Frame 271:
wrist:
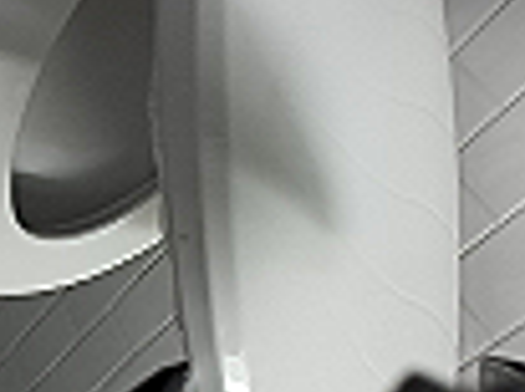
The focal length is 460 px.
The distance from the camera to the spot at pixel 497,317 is 0.412 meters.
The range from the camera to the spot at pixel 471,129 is 0.419 meters.
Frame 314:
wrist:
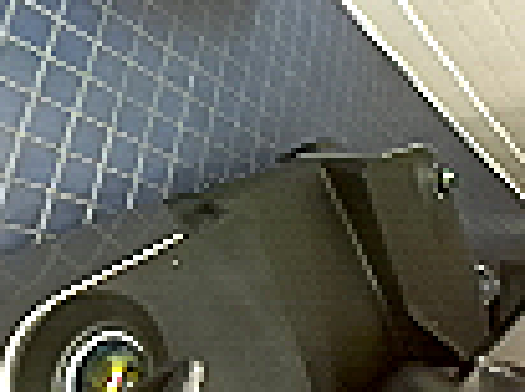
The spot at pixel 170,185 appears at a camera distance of 0.629 meters.
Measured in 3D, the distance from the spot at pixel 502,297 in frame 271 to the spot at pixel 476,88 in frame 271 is 0.192 meters.
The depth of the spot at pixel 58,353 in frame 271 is 0.659 meters.
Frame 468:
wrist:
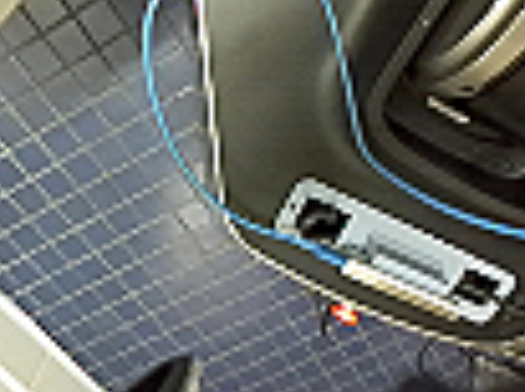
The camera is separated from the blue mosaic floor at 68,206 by 0.711 meters.
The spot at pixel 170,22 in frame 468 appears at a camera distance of 0.609 meters.
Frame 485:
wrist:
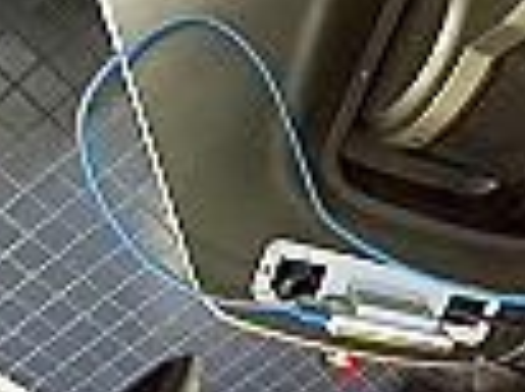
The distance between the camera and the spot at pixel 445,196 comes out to 0.384 meters.
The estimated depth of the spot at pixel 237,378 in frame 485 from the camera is 0.836 meters.
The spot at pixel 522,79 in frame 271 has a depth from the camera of 0.402 meters.
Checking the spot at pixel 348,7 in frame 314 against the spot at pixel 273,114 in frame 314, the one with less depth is the spot at pixel 273,114 in frame 314.
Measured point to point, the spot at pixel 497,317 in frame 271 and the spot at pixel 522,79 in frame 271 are 0.215 meters apart.
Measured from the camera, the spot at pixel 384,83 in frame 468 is 0.308 meters away.
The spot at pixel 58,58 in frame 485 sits 0.577 meters from the camera.
